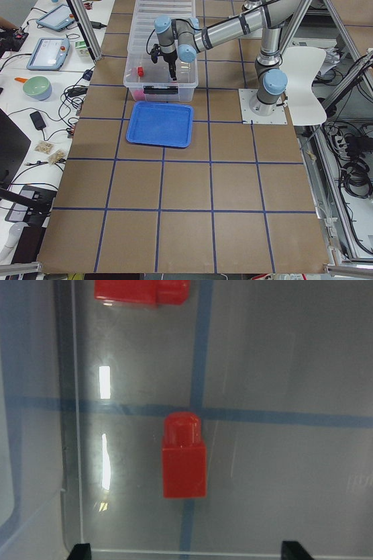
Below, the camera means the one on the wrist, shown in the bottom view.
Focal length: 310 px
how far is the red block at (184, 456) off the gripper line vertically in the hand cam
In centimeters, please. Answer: 3.7 cm up
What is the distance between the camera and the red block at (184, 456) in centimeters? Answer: 22.2 cm
